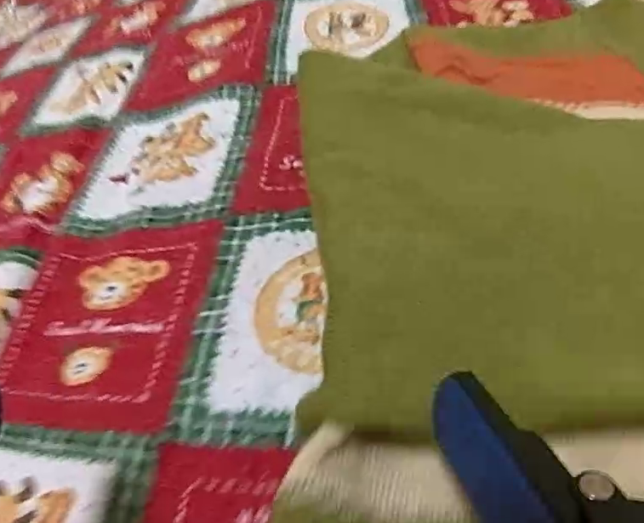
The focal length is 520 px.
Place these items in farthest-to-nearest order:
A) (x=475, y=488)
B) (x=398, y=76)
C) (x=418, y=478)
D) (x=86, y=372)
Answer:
(x=398, y=76)
(x=86, y=372)
(x=418, y=478)
(x=475, y=488)

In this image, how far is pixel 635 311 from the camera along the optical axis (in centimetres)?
11.8

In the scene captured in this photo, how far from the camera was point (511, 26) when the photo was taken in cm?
23.7

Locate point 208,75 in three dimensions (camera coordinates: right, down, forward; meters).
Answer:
(-0.065, -0.110, 0.286)

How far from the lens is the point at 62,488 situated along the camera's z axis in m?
0.141

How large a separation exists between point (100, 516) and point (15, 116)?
0.306 metres

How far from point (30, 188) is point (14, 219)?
2.5 centimetres

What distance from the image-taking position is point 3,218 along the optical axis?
0.823 feet

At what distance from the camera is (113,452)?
0.147m

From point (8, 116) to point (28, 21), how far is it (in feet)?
0.854

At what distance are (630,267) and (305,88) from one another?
14.4 cm

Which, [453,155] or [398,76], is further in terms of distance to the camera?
[398,76]

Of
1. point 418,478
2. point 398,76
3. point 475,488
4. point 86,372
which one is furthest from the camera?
point 398,76

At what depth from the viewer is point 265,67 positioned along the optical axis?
276mm

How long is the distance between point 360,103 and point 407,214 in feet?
0.198

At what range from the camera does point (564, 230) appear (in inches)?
5.65

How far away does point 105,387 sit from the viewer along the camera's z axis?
0.166m

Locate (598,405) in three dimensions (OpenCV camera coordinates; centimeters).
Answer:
(6.9, 3.5, 11.0)

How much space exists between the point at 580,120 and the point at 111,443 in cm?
20.5

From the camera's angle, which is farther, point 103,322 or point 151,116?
point 151,116

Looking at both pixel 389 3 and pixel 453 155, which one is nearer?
pixel 453 155

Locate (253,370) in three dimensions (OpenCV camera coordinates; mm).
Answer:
(-21, 34, 160)

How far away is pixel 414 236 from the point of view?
153 mm
